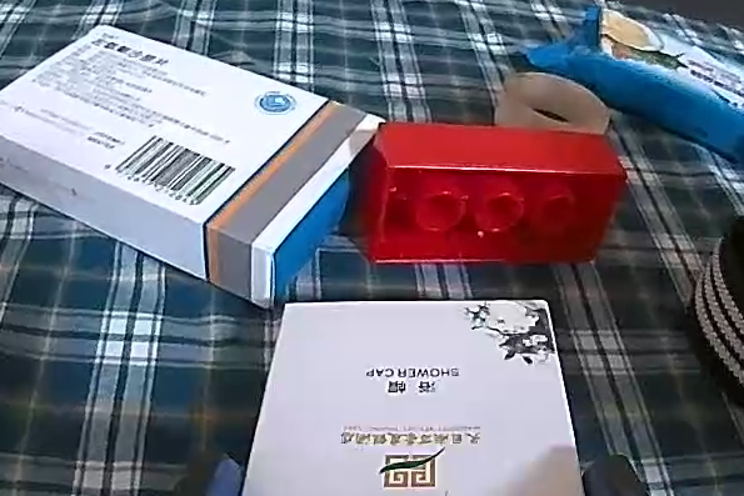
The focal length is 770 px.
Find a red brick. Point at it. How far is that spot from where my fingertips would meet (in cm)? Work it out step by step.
Where the fingertips would meet: pixel (405, 469), depth ≈ 13.1 cm
Red brick: pixel (488, 191), depth ≈ 19.1 cm
Ahead = object depth − fingertip depth = 19.1 − 13.1 = 6.0 cm
Right of the fingertips ≈ 2.0 cm
Down from the fingertips ≈ -5.4 cm
Total distance = √(ahead² + right² + down²) = √(6.0² + 2.0² + (-5.4)²) = 8.3 cm
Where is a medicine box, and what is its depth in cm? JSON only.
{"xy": [169, 160], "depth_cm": 18.2}
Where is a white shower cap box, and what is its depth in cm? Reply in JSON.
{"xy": [413, 485], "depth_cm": 11.9}
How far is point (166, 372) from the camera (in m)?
0.163
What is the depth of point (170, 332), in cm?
17.1
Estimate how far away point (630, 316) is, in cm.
20.2
